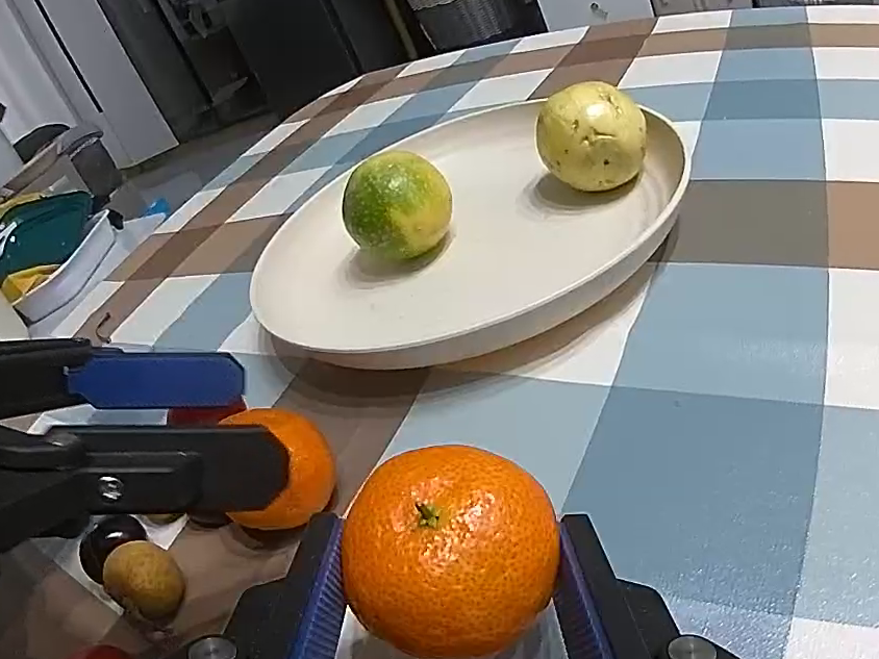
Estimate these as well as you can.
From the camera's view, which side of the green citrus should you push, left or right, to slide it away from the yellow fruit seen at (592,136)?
Right
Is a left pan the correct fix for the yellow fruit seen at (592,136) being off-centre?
No
